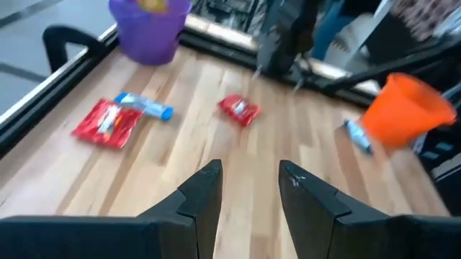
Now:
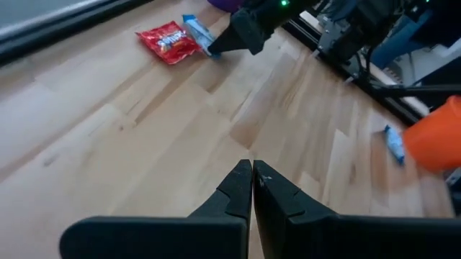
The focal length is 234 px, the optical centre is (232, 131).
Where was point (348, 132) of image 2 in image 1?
[311, 141]
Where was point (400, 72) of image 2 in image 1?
[344, 41]
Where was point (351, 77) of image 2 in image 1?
[298, 84]
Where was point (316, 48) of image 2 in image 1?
[256, 68]
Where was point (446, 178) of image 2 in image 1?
[413, 147]
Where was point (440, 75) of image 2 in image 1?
[379, 34]
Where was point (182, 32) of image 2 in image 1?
[115, 106]
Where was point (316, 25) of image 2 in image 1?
[249, 43]
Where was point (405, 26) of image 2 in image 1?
[333, 5]
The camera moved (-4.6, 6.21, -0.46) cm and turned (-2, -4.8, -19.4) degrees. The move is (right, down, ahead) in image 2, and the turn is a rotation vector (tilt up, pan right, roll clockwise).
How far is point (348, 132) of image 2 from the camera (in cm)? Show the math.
Match in image 1: (311, 141)
Lens distortion: small
Corrected for the turn = (311, 141) rotated by (2, 4.8, 19.4) degrees = (326, 163)
Disparity in y = 163 - 132 = 31 px
Pixels from centre = 163 - 131 = 32 px
Depth = (focal length · move down - pixels from centre · move ahead) / disparity = (234 · 6.21 - 32 · (-0.46)) / 31 = (1453.14 - (-14.72)) / 31 = 1467.86 / 31 = 47.4 cm
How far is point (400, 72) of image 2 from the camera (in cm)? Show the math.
Match in image 1: (344, 41)
Lens distortion: small
Corrected for the turn = (344, 41) rotated by (2, 4.8, 19.4) degrees = (397, 75)
Disparity in x = 397 - 400 = -3 px, too small to triangulate
Estimated depth ≈ 324.0 cm
